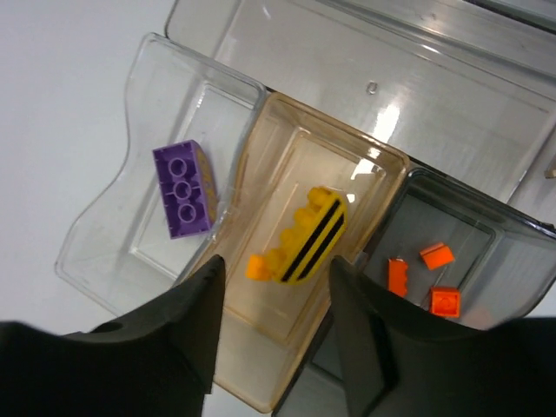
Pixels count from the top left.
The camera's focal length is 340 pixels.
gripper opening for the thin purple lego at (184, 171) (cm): 3.6
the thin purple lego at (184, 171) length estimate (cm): 6.2
